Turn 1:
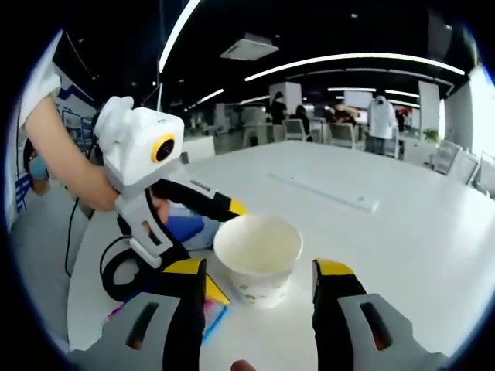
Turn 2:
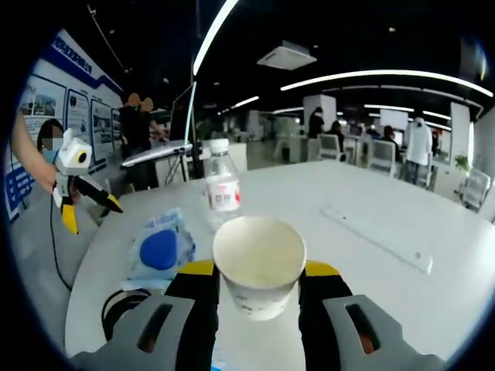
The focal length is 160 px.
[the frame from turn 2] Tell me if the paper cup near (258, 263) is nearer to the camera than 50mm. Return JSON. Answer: {"result": false}
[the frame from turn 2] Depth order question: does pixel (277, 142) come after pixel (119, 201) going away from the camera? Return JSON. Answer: {"result": true}
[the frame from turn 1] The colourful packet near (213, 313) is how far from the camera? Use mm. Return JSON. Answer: {"result_mm": 124}
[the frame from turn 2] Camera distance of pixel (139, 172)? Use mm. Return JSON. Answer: {"result_mm": 1442}
